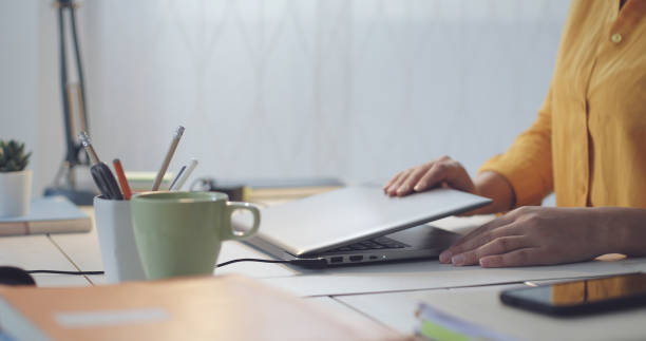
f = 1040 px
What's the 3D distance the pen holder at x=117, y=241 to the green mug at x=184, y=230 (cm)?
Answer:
10.5
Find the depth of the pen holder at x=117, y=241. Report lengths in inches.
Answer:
41.0
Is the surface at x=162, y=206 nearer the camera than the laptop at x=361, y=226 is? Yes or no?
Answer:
yes
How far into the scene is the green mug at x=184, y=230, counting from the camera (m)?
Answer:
0.971
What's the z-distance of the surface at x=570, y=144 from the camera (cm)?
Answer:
159.0
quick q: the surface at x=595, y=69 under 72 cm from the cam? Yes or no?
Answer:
no
